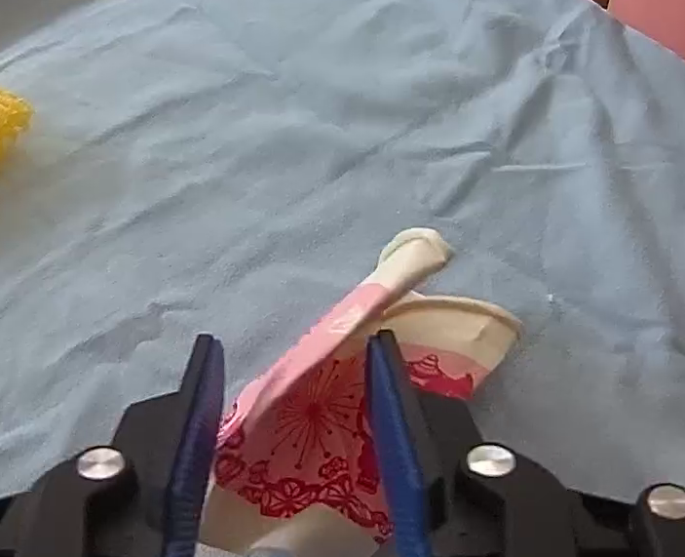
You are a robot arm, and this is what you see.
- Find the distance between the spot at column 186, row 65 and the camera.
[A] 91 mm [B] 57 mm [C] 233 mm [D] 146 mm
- C
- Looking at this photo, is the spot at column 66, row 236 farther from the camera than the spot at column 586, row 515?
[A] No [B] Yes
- B
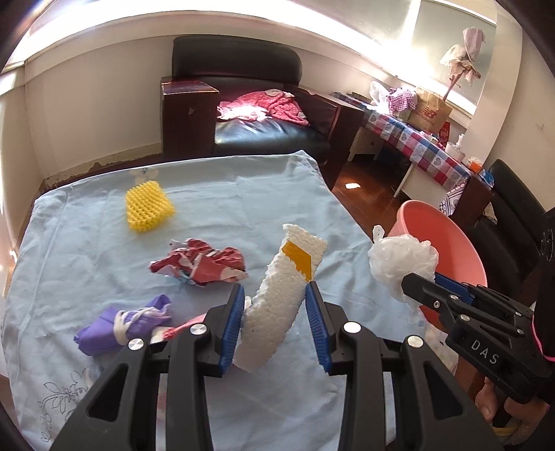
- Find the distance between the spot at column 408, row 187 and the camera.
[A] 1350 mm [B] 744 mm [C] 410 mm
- A
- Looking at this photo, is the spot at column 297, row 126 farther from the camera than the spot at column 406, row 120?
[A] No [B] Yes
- A
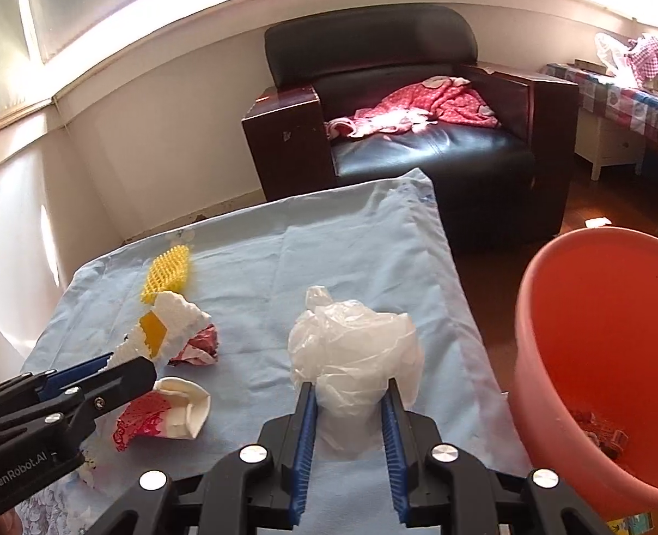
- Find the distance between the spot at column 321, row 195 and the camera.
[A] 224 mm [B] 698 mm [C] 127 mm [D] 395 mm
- D
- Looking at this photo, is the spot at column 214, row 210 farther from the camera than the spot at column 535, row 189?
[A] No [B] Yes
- B
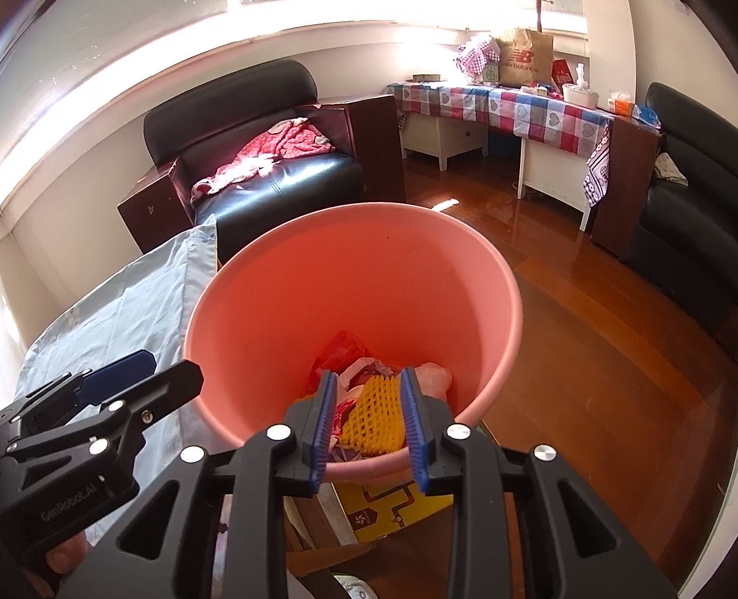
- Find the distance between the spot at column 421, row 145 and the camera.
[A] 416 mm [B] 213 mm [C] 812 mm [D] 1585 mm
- D
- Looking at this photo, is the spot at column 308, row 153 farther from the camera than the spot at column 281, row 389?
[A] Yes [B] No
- A
